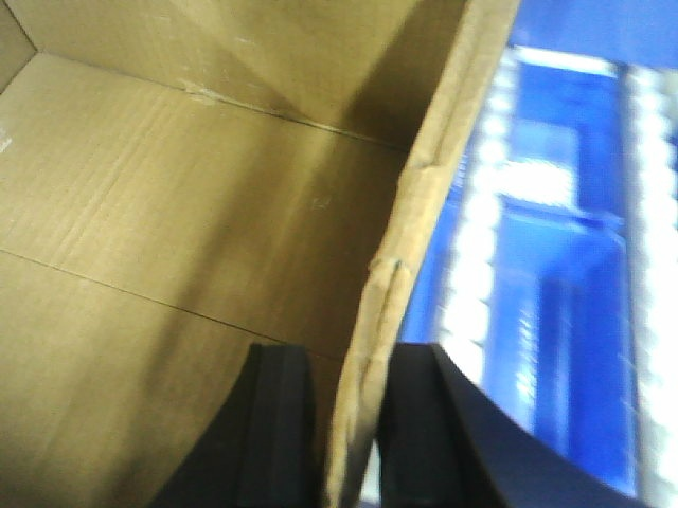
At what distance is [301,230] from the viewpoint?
32.1 centimetres

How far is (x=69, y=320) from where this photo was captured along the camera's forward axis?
0.962ft

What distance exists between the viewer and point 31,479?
0.855 ft

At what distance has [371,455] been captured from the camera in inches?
4.58

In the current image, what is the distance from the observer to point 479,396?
3.83 inches

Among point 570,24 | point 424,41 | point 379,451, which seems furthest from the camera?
point 570,24

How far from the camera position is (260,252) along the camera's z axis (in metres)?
0.31

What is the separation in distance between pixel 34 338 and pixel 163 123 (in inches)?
6.08

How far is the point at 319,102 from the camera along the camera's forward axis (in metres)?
0.33

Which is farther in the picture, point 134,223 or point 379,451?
point 134,223

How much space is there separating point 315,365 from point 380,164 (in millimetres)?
143

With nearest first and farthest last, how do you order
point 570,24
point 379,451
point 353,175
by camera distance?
point 379,451 < point 353,175 < point 570,24

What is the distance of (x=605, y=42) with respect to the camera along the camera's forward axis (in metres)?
0.54

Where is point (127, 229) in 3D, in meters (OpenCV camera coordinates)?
(-0.126, -0.005, 0.318)

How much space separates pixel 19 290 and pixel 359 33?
0.782 feet

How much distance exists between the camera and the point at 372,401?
0.357 feet

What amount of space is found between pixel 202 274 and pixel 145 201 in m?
0.06

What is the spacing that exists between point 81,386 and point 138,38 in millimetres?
211

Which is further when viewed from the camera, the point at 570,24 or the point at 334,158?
the point at 570,24

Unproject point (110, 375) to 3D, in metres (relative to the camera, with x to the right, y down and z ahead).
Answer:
(-0.120, 0.074, 0.281)

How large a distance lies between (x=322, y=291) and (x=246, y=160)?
0.335 feet

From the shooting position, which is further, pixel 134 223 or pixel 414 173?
pixel 134 223

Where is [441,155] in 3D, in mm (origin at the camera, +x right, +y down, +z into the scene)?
(28, -22, 142)
